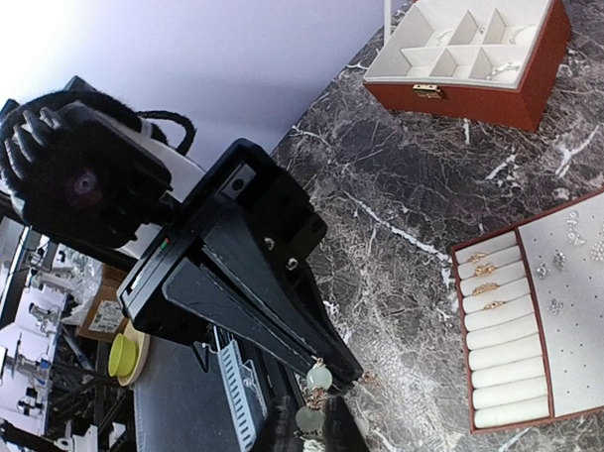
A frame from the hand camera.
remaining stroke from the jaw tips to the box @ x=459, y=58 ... 14.2 inches.
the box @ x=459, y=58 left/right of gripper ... Right.
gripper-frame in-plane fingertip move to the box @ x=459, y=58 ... Right 7.5 inches and up 5.4 inches.
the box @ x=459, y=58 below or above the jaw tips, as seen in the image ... Above.
